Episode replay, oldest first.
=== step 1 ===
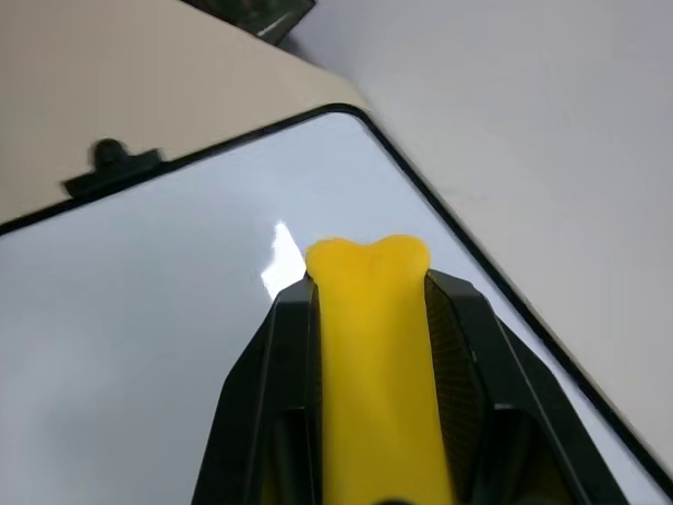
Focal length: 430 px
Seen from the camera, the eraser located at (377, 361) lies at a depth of 8.7 cm.
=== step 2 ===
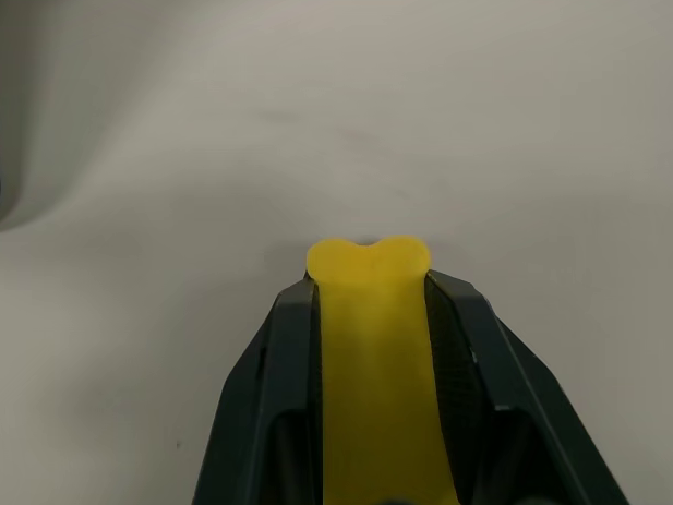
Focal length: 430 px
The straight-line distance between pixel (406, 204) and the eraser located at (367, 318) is 4.2 cm.
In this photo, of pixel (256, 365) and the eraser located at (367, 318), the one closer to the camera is pixel (256, 365).
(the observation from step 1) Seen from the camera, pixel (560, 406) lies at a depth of 6.3 cm.
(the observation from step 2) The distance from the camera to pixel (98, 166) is 11.6 cm.
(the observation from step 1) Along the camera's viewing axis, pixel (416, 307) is 9.4 cm out.
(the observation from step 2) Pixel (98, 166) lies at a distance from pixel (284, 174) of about 5.1 cm.
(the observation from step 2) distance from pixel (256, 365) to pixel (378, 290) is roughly 3.5 cm
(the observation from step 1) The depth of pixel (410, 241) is 10.6 cm.
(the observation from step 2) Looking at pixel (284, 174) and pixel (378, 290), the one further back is pixel (284, 174).
